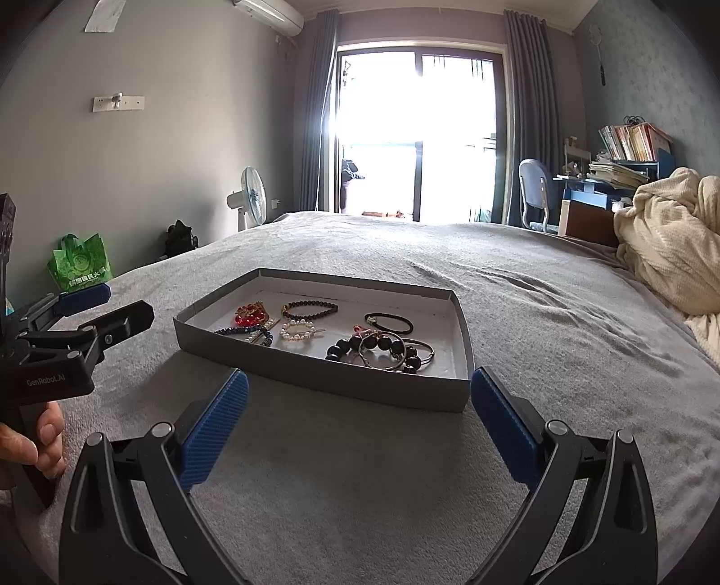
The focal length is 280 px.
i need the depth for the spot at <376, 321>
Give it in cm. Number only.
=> 34.6
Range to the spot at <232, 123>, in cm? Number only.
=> 166.0
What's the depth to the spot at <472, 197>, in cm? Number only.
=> 245.6
